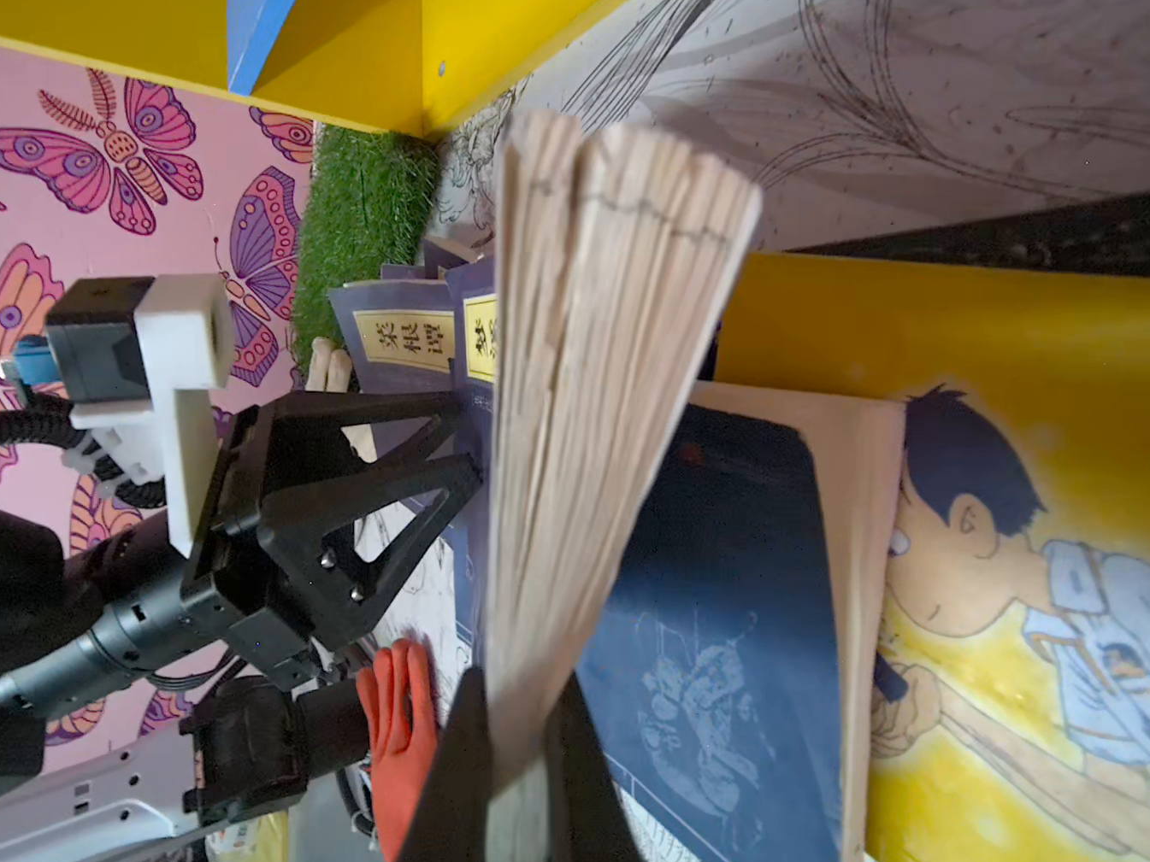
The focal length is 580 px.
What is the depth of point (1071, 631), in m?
0.115
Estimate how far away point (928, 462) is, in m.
0.132
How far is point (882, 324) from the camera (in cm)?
13.8
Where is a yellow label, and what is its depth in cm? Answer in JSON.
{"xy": [473, 333], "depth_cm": 25.6}
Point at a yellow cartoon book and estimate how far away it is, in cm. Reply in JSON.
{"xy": [1111, 739], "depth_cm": 11.1}
